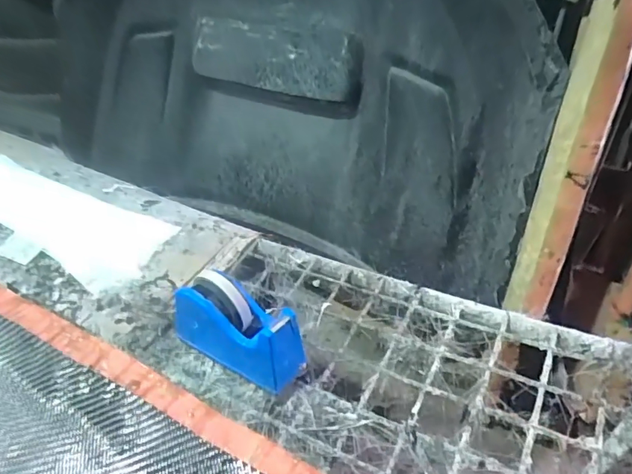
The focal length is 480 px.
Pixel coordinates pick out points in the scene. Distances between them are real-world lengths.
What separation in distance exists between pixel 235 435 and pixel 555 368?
350mm

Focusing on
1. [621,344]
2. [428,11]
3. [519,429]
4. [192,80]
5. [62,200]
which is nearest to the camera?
[519,429]

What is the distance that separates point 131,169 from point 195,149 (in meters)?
0.309

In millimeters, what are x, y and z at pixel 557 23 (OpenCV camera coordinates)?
(560, -497, 1116)

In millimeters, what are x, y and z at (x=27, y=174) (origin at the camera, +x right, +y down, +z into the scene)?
(-543, -118, 907)

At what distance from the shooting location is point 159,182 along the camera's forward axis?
184.8 centimetres

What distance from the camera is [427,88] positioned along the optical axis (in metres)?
1.184

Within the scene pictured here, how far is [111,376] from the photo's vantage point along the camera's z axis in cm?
42.3

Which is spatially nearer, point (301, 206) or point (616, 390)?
point (616, 390)

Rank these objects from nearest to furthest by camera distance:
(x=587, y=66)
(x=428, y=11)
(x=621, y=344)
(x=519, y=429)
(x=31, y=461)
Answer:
(x=31, y=461) < (x=519, y=429) < (x=621, y=344) < (x=587, y=66) < (x=428, y=11)

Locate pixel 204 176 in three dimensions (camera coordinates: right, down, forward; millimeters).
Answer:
(-374, -202, 1609)

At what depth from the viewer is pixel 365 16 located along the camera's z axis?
1.153 metres

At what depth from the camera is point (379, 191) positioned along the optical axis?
1330mm

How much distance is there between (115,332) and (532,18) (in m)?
1.007

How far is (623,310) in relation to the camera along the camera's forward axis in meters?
1.063

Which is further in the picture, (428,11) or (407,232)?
(407,232)

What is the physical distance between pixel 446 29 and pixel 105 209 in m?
0.863

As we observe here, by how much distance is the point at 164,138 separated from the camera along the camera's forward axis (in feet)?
5.725

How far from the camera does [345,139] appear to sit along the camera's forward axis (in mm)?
1433

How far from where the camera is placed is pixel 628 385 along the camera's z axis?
1.583 feet

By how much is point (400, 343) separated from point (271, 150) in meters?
1.027

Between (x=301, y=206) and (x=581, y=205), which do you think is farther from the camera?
(x=301, y=206)

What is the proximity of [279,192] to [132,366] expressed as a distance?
1.110 metres
